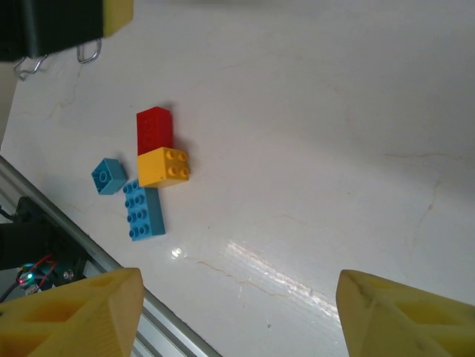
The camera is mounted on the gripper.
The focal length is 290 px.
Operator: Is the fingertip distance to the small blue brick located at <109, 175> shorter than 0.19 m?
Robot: No
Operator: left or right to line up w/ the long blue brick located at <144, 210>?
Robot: I'd say left.
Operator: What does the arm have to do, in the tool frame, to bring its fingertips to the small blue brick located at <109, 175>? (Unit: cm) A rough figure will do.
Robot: The gripper should go 15 cm left, 8 cm down and 23 cm forward.
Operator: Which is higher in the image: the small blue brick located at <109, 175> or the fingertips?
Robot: In the image, the small blue brick located at <109, 175> appears higher than the fingertips.
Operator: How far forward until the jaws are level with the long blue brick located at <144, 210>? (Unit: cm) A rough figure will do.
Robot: Estimated 19 cm.
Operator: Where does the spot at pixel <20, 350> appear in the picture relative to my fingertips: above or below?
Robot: The spot at pixel <20, 350> appears below the fingertips in the picture.
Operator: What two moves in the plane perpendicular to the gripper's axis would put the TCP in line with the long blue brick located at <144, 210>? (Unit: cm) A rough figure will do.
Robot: Aligning the claw with the long blue brick located at <144, 210> in the gripper frame takes 10 cm left and 9 cm down.
